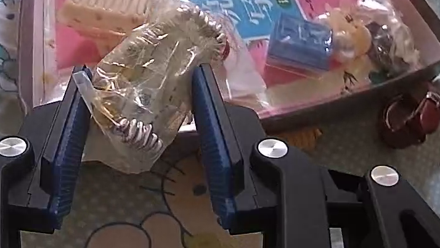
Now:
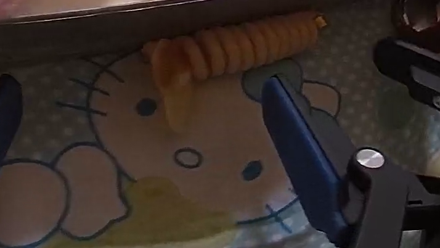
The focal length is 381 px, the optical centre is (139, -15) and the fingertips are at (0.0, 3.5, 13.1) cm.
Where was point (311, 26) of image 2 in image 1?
[311, 136]
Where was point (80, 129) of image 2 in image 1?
[157, 203]
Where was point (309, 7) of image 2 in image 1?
[311, 122]
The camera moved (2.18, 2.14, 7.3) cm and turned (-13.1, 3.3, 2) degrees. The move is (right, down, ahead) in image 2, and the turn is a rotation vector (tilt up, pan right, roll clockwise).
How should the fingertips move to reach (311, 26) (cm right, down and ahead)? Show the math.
Same point in image 1: (311, 136)
Lens distortion: too large to triangulate
Depth ≈ 13.8 cm
Right of the camera ≈ 6.7 cm
Down from the camera ≈ 1.6 cm
From the fingertips = (right, down, depth) − fingertips = (6.7, 1.6, 13.8) − (0.0, 3.5, 13.1) = (6.7, -1.9, 0.7) cm
If I closed now, would that point be between the fingertips? no
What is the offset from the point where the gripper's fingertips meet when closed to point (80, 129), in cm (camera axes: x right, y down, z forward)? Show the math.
Same point in image 1: (157, 203)
Lens distortion: too large to triangulate
Depth ≈ 12.1 cm
Right of the camera ≈ -2.0 cm
Down from the camera ≈ 4.8 cm
From the fingertips = (right, down, depth) − fingertips = (-2.0, 4.8, 12.1) − (0.0, 3.5, 13.1) = (-2.0, 1.3, -1.0) cm
If I closed now, would that point be between the fingertips? maybe
